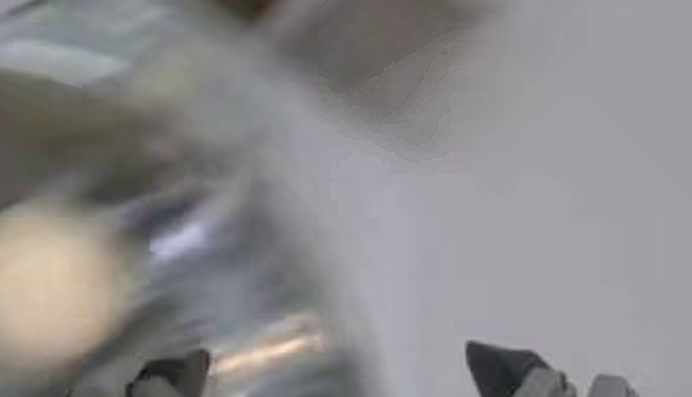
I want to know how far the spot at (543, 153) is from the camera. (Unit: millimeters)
roughly 729 mm

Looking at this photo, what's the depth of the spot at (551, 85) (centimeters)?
roughly 74.0 cm

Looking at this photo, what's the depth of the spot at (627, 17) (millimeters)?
roughly 696 mm

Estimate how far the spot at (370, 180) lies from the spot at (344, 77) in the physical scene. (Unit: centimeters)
roughly 17.8 cm

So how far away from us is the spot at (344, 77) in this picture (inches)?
roughly 35.2 in

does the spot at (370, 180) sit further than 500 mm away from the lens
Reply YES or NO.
YES

